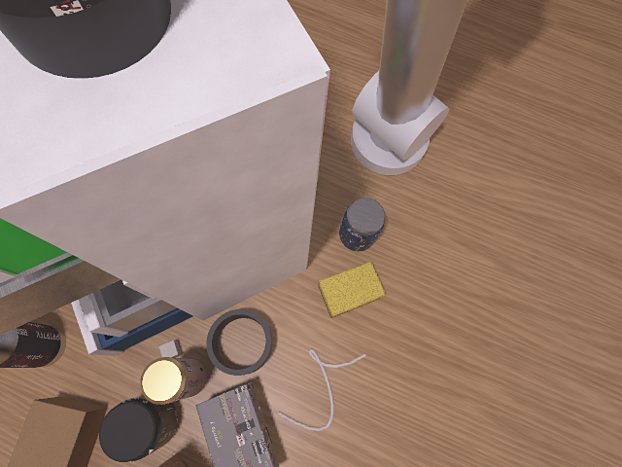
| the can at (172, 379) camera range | 0.487 m. |
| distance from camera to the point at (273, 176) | 0.304 m. |
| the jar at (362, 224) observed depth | 0.596 m. |
